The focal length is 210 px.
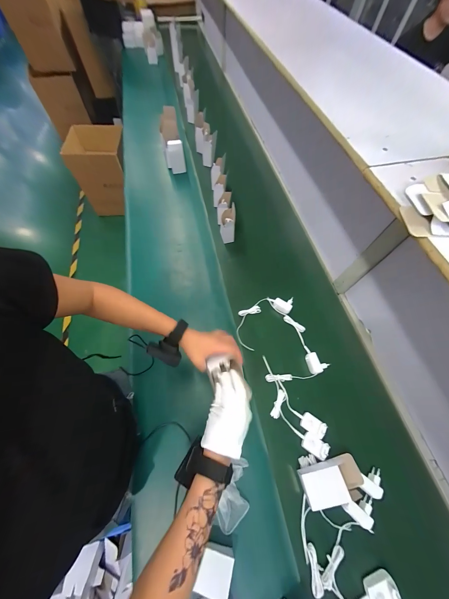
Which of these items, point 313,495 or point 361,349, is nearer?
point 313,495

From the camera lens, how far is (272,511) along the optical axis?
53.6 cm

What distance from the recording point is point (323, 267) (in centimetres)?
83.2

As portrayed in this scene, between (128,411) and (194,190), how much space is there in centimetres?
103.1

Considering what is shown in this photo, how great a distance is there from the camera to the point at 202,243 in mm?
823

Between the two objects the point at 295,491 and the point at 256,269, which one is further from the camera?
the point at 256,269

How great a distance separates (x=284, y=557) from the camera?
0.474 meters

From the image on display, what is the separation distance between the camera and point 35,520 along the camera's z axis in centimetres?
35.9

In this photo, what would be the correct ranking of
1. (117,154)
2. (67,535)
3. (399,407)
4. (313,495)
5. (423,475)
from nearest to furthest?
1. (67,535)
2. (313,495)
3. (423,475)
4. (399,407)
5. (117,154)

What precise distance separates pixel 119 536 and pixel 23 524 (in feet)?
1.885

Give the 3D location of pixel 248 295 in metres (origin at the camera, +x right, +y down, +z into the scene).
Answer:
(0.134, -0.020, 1.165)

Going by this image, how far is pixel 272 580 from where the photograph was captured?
453 millimetres

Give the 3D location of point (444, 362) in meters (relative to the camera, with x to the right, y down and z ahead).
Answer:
(0.601, 0.173, 0.568)

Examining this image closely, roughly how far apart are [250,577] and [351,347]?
2.095 feet

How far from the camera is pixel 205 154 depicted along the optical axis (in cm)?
113.3

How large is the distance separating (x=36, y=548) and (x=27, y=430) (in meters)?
0.194

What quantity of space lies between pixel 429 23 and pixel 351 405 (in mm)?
2011

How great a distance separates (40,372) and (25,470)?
0.601ft

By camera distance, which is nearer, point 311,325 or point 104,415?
point 104,415

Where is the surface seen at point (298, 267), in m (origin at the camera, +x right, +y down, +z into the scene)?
(0.374, -0.160, 1.052)

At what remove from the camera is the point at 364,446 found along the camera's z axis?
0.592 meters

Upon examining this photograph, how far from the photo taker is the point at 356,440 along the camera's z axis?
60.7 centimetres

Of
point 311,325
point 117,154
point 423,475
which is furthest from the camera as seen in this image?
point 117,154
